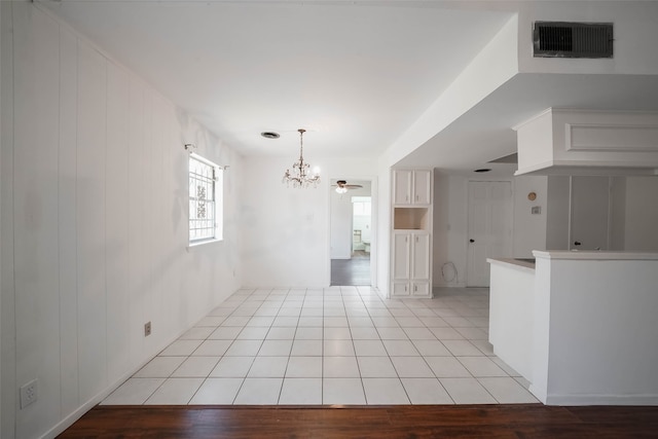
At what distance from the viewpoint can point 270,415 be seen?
1.82 m

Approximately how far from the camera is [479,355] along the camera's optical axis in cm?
268

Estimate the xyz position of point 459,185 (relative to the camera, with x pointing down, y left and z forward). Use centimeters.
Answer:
(-67, -257, 533)

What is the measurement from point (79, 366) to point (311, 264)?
373 centimetres

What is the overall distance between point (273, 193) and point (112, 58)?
11.1ft

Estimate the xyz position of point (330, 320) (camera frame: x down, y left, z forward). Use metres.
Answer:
(1.33, -0.02, 3.57)

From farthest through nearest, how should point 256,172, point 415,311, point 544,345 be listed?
point 256,172, point 415,311, point 544,345

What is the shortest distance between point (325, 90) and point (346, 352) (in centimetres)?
249

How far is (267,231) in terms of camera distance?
5.24m

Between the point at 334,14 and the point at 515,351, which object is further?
the point at 515,351

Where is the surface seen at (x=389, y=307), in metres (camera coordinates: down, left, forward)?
(1.35, -0.92, 4.12)

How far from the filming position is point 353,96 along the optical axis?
2.50 metres

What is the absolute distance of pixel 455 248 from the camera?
5363 mm

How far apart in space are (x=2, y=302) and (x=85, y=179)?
82 centimetres

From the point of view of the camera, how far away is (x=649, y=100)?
5.89 ft

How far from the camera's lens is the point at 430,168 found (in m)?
4.58

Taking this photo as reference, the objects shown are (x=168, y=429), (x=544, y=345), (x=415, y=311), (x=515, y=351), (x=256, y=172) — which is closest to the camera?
(x=168, y=429)

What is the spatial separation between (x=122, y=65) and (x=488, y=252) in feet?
19.8

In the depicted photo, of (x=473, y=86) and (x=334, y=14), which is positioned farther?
(x=473, y=86)

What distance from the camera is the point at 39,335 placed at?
1487mm

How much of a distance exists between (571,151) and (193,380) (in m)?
3.37

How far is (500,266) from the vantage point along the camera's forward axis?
266 cm
